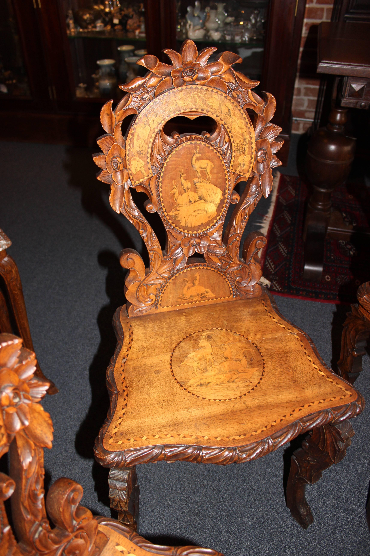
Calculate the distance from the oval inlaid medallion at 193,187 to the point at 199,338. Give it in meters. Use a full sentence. The actual distance between the oval inlaid medallion at 193,187 and the point at 199,338 is close to 0.30m.
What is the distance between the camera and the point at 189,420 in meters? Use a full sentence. Seen from the camera, the point at 189,420 lies at a depth of 1.23m.
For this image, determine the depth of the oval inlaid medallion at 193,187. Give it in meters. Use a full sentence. The oval inlaid medallion at 193,187 has a depth from the camera of 1.33m.
